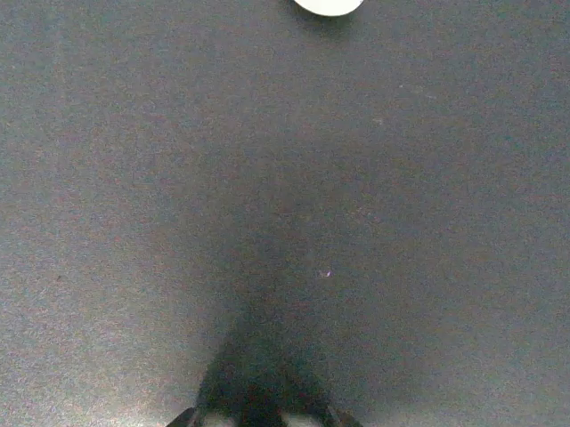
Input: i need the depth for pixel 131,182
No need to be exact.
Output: about 11 cm
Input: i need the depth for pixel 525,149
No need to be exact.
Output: about 11 cm
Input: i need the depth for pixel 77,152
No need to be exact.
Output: about 11 cm
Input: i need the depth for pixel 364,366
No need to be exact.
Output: about 11 cm
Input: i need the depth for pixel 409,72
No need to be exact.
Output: about 11 cm
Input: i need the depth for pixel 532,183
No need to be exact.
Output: about 11 cm
